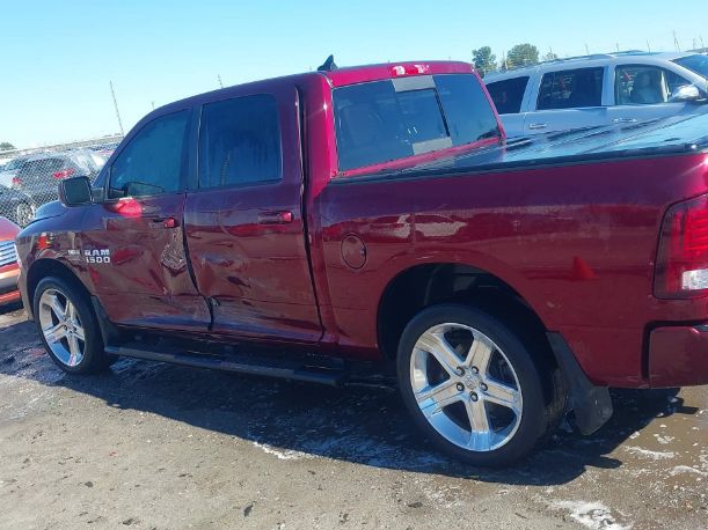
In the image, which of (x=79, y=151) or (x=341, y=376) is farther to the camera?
(x=79, y=151)

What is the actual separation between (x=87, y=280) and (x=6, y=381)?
1.44 m

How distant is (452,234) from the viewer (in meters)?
3.28

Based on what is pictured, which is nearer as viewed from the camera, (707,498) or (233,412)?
(707,498)

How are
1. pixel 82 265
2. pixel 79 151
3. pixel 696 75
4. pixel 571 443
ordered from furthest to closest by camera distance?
pixel 79 151
pixel 696 75
pixel 82 265
pixel 571 443

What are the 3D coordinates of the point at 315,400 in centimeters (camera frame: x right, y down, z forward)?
(-24, 86, 480)

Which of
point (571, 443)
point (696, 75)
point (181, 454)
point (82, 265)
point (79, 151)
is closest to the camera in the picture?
point (571, 443)

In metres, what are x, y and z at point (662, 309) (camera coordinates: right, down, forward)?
(1.17, 0.17, 2.77)

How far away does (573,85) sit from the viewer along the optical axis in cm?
881

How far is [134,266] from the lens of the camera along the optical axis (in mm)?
5189

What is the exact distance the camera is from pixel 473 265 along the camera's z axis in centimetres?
328

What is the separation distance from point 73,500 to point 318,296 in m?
1.65

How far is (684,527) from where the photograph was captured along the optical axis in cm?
290

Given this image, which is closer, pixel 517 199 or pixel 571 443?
pixel 517 199

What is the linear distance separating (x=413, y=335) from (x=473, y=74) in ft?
7.57

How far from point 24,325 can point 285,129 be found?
5.62m

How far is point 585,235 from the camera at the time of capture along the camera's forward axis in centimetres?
286

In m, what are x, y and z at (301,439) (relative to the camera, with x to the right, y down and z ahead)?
(-0.29, 0.98, 4.29)

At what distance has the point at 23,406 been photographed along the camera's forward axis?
572 cm

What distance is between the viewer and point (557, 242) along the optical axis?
2.95 metres

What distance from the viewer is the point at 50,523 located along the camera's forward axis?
12.6ft

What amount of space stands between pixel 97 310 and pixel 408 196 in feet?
10.7

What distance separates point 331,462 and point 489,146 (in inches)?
86.2
